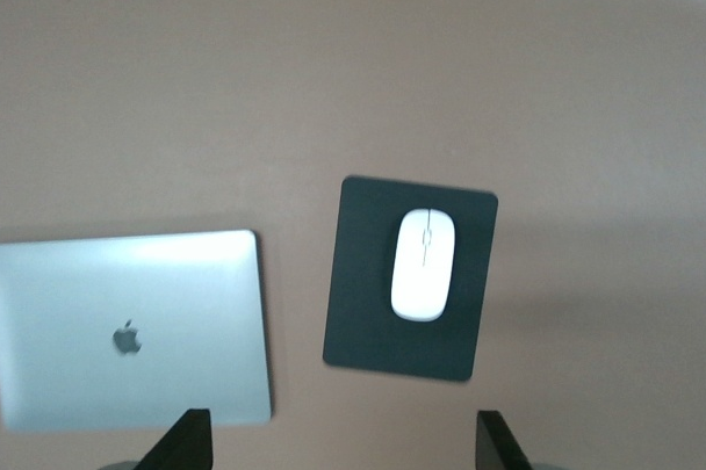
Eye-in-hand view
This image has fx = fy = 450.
Do the fingers need to come up or go down in the wrist cam's view to aim at the white mouse at pixel <426, 241>?

up

Say the depth of the silver laptop at pixel <124, 331>. Give it in metres.

~0.487m

State the lateral offset of the silver laptop at pixel <124, 331> with respect to the gripper tips. Give it in metres.

left: 0.259m

